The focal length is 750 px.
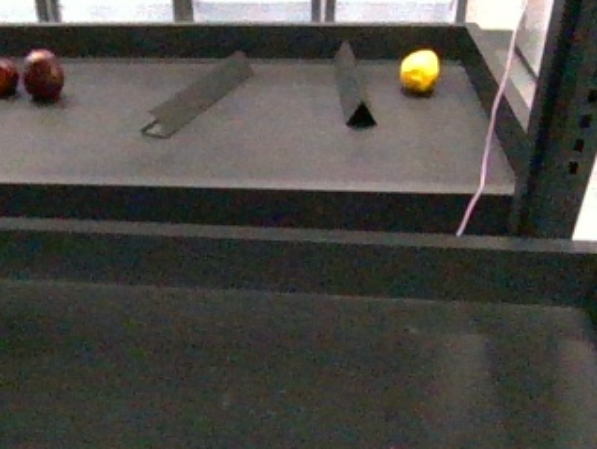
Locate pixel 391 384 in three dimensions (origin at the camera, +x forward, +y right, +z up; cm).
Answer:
(70.6, 8.7, -15.1)

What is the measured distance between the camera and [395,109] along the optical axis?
1314 mm

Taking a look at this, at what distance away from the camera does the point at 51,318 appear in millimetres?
777

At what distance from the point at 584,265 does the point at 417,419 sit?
0.270 meters

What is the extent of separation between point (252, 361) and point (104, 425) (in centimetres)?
16.0

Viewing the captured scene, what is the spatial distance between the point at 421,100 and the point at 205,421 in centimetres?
85.3

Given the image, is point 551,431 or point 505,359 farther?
point 505,359

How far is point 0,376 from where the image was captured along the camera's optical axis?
69.0 centimetres

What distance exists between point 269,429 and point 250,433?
0.057 feet

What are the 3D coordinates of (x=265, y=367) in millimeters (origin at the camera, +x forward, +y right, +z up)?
(720, -33, -139)

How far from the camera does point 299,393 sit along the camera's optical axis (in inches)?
27.12

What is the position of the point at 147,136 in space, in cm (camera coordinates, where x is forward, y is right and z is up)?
(121.0, -24.6, 14.2)

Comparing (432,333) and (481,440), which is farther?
(432,333)

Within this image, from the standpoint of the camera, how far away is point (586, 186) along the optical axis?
803mm

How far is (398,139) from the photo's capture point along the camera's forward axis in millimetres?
1201

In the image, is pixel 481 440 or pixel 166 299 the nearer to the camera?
pixel 481 440

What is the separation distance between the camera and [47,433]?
62.7 centimetres

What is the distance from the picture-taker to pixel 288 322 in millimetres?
786

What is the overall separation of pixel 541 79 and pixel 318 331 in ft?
1.114

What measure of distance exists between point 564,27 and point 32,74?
939 millimetres

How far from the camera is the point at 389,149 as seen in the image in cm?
117.2
